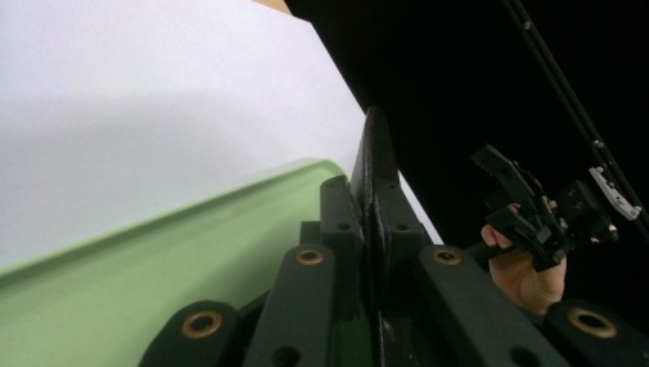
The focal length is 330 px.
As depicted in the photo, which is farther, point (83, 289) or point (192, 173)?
point (192, 173)

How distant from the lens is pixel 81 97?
0.632ft

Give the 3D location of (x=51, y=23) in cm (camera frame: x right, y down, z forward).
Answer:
(-16.5, -9.7, 19.9)

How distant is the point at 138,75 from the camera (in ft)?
0.760

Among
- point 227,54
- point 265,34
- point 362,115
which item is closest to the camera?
point 227,54

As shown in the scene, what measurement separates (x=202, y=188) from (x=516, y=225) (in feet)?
0.893

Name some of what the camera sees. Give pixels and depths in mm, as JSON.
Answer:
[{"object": "plate", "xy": [218, 251], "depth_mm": 212}, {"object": "tray", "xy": [190, 253], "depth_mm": 197}]

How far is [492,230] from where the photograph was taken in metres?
0.418

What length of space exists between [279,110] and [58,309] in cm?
26.7

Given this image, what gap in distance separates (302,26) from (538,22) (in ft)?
2.795

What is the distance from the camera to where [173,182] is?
21.4cm

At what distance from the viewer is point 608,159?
1.007m

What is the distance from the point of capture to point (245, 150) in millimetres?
287

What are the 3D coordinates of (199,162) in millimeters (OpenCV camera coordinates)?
(-90, -15, 240)

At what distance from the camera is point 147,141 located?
21.4cm

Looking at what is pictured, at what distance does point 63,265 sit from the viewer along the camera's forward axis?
5.61 inches

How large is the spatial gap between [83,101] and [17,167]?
2.21 inches

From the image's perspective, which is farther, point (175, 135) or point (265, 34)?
point (265, 34)
